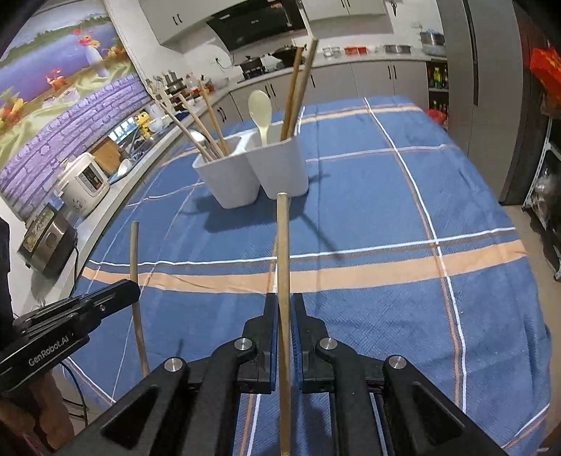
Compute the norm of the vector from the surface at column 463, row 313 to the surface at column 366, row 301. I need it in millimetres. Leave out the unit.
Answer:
101
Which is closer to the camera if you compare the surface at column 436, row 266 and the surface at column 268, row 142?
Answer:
surface at column 436, row 266
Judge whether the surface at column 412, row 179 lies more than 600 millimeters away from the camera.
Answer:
No
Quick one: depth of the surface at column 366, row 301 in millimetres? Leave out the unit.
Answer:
192
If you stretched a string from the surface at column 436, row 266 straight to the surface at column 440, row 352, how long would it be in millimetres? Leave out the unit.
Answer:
89
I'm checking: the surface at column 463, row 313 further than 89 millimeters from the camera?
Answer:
Yes
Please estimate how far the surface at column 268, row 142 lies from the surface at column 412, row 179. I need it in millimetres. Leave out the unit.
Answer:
217
